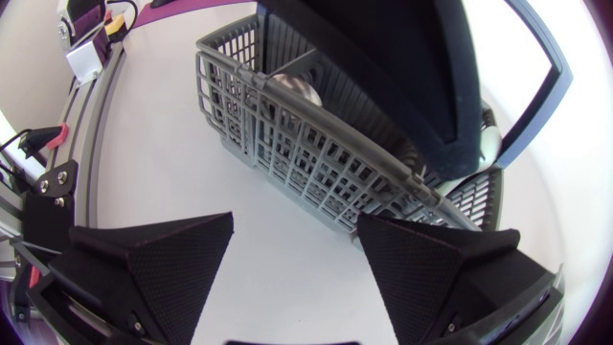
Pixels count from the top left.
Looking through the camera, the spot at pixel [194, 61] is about 11 inches away.
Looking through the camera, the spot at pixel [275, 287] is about 6 inches away.
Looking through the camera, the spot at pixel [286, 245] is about 7 inches away.
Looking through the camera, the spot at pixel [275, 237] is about 7 inches away.
